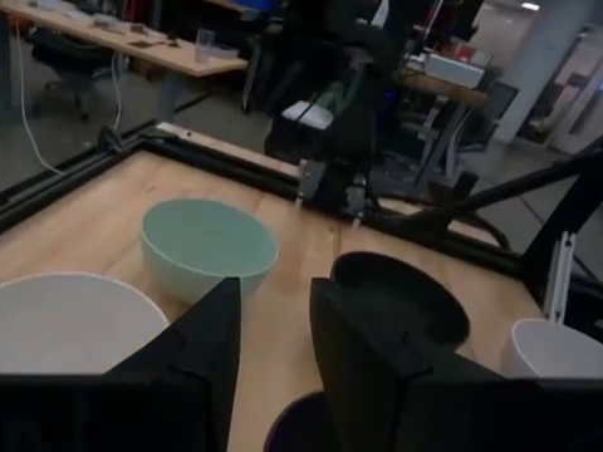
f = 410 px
[request] Where along the depth axis is the black bowl at <402, 296>, counting from the camera?
[reply] 48.7 cm
[request] Find the left/right offset of the black bowl at <402, 296> relative to the tips of the gripper.
[reply] right by 17.7 cm
[request] In this wrist-cam shot, is the mint green round bowl at <207, 244> on the left or the right side of the fingers?
[reply] left
[request] the depth at the mint green round bowl at <207, 244>?
[reply] 49.4 cm
